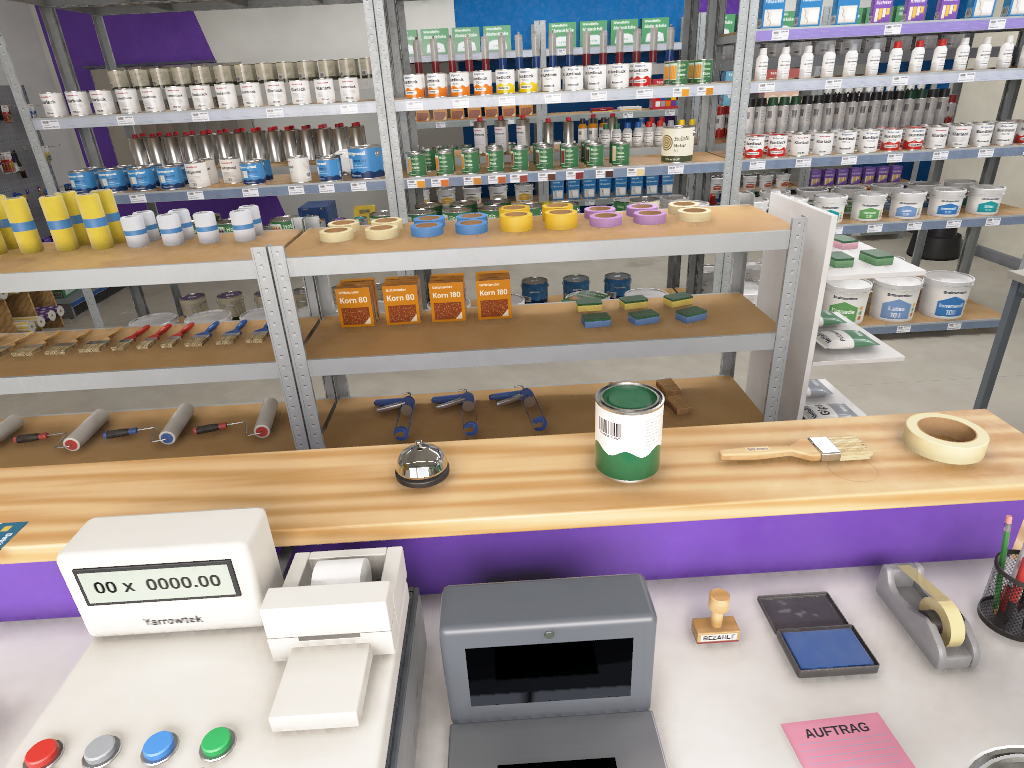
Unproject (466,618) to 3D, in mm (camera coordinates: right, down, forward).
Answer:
(-54, 278, 750)

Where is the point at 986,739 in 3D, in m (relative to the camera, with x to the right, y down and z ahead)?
(0.572, 0.429, 0.764)

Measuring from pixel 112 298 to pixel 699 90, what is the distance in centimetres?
534.3

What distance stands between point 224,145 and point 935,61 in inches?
169.71

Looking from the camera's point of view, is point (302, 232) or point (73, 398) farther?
point (73, 398)

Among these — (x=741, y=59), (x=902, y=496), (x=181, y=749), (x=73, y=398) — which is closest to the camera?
(x=181, y=749)

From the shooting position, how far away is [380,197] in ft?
21.400

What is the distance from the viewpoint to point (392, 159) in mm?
3574

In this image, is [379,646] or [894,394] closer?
[379,646]

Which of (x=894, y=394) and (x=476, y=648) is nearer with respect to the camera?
(x=476, y=648)

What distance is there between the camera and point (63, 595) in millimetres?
995

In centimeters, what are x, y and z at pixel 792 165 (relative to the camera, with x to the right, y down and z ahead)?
(161.3, -125.7, 364.1)

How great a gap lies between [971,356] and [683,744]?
161.13 inches

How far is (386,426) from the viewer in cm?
239.3

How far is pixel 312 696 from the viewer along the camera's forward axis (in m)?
0.662

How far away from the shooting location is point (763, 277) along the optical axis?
96.65 inches

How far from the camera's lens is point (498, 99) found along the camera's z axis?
11.250 ft

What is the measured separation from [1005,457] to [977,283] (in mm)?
5194

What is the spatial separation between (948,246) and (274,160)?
5678 mm

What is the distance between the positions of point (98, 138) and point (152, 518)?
697.1 cm

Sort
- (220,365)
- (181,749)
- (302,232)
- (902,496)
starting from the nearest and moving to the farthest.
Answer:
(181,749) < (902,496) < (220,365) < (302,232)

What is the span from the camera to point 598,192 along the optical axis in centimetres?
621.5

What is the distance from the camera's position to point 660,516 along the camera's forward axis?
0.900 m
